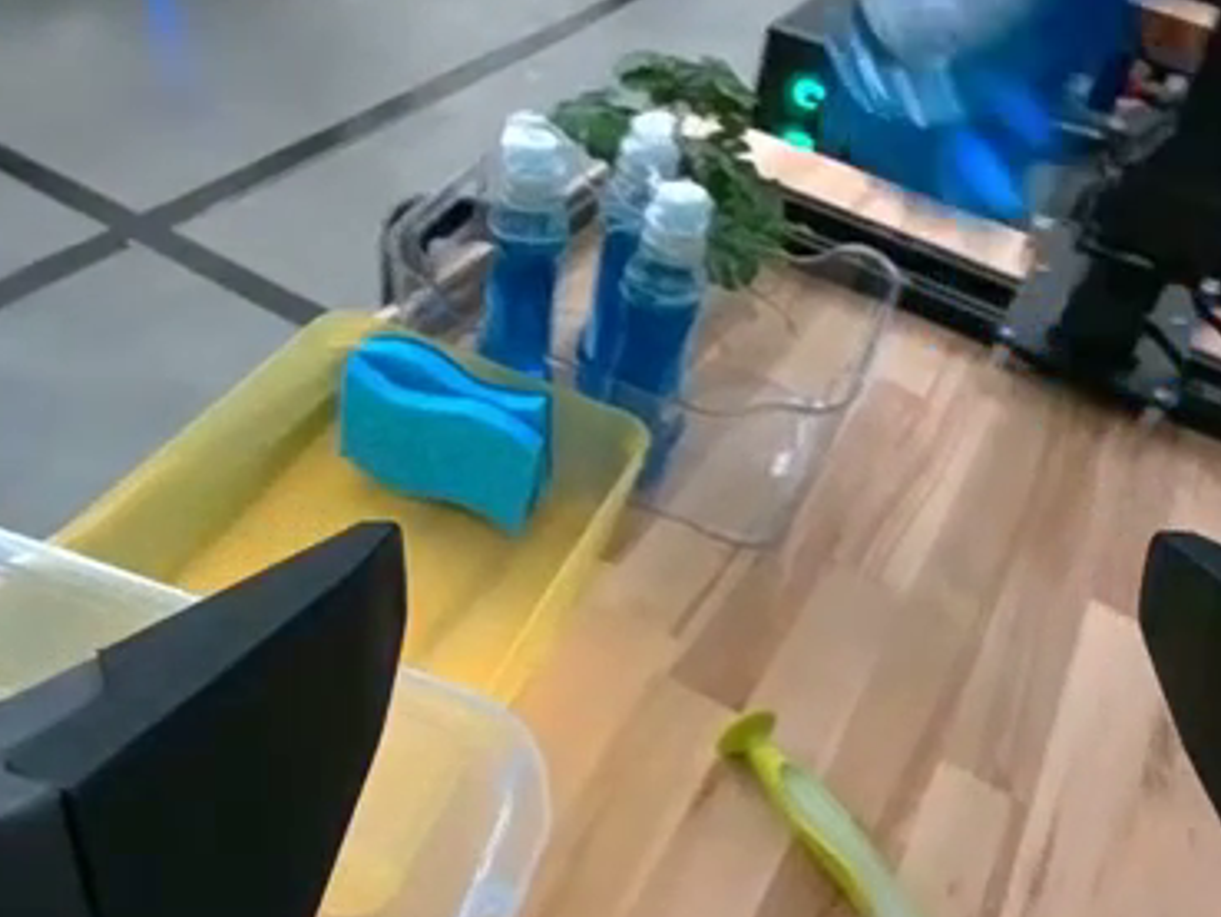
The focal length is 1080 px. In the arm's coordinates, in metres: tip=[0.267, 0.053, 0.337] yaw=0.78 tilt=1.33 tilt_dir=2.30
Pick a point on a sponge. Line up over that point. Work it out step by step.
Sponge: pixel (445, 435)
Going straight down, the gripper lands: below the picture
Offset right in the picture ≈ -0.087 m
Offset up in the picture ≈ 0.345 m
Picture right, in the arm's axes = (cos(yaw), sin(yaw)) = (cos(0.78), sin(0.78)) = (0.711, 0.703)
Picture up, in the arm's axes = (-sin(yaw), cos(yaw)) = (-0.703, 0.711)
Move = offset right × picture right + offset up × picture up = -0.087 × (0.711, 0.703) + 0.345 × (-0.703, 0.711) = (-0.304, 0.184) m
Goal = tip + move = (0.267, 0.053) + (-0.304, 0.184) = (-0.037, 0.237) m
Length of the move = √((-0.304)² + 0.184²) = 0.355 m
Lined up already (within 0.02 m)? 0.355 ≥ 0.02, so no
